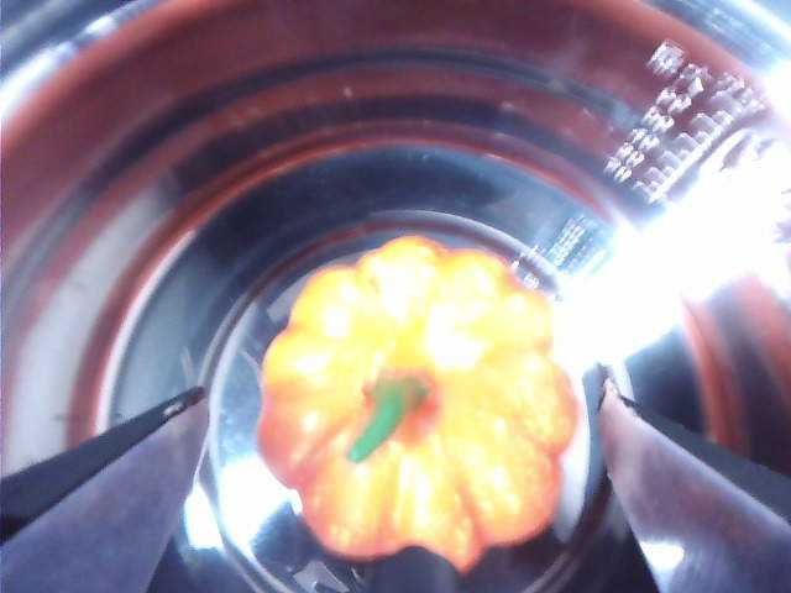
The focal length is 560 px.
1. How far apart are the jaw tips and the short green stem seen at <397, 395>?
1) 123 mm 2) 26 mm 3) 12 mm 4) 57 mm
2) 26 mm
